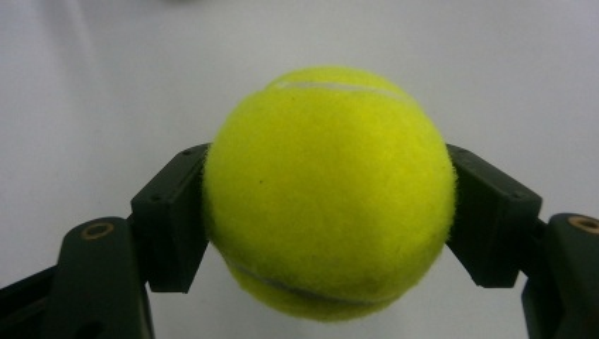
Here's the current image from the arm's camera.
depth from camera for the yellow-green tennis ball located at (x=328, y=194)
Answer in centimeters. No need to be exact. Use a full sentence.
Relative to the camera, the yellow-green tennis ball located at (x=328, y=194) sits at a depth of 7 cm.
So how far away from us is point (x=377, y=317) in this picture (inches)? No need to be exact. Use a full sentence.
Point (x=377, y=317) sits 6 in from the camera.
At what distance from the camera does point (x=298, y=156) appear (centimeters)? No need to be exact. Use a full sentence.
Measured from the camera, point (x=298, y=156) is 7 cm away.
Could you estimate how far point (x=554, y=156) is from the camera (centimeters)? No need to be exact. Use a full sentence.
Point (x=554, y=156) has a depth from the camera of 17 cm.
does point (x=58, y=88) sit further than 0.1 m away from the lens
yes
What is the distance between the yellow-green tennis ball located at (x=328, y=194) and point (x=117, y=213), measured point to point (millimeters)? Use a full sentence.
The actual distance between the yellow-green tennis ball located at (x=328, y=194) and point (x=117, y=213) is close to 149 mm.
